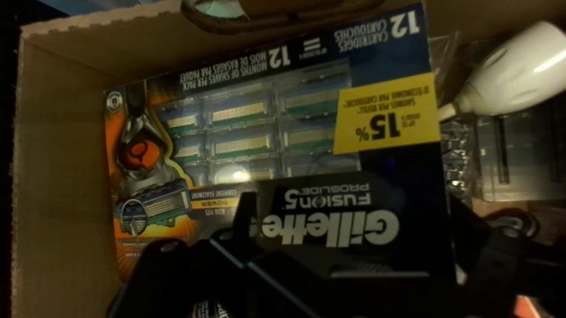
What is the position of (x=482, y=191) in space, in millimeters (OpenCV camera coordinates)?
(112, 17, 185)

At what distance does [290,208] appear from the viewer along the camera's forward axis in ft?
0.515

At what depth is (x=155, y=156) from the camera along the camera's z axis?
0.601 ft

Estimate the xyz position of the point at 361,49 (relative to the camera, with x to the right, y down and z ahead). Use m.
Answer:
(0.035, -0.051, 0.148)

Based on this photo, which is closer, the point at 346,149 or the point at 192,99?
the point at 346,149

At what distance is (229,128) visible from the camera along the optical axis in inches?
6.75

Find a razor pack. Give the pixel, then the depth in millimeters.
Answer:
(310, 176), 155 millimeters

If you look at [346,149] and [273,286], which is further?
[346,149]

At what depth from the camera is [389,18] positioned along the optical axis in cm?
14.4

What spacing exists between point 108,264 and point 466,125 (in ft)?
0.790

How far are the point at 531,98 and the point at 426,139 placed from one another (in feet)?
0.209

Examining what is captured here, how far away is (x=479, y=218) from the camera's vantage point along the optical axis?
12.9 cm

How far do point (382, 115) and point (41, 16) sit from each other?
197 millimetres

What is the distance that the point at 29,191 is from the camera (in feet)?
0.572

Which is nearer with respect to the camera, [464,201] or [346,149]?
[346,149]

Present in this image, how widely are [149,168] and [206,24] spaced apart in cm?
8.5

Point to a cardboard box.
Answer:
[57, 167]

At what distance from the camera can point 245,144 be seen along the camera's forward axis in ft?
0.551

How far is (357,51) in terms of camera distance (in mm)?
149
